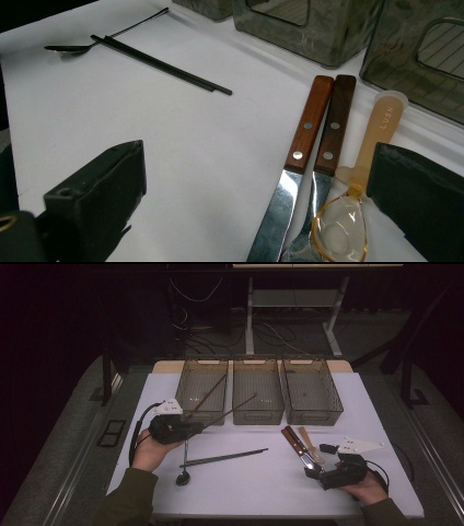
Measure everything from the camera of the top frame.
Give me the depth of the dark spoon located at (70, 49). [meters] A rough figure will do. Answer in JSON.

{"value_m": 0.32}

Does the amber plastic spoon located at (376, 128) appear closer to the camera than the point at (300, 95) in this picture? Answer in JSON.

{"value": true}

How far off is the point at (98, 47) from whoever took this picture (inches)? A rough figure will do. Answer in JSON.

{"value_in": 13}

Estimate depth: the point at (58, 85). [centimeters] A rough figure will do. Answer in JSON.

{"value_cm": 28}

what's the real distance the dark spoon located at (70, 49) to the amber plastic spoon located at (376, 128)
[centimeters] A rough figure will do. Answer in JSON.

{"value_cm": 37}

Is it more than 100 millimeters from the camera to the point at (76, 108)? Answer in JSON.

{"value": true}

